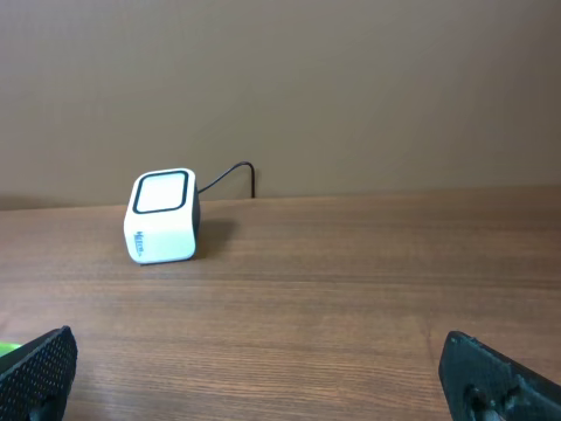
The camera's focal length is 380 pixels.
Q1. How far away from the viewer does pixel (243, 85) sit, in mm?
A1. 567 mm

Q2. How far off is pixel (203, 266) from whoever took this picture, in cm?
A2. 47.6 cm

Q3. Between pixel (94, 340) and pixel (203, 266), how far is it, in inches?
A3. 6.0 in

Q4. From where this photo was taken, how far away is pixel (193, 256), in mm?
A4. 498 mm

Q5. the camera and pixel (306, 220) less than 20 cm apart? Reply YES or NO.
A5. NO

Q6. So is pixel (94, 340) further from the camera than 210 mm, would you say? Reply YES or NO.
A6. YES

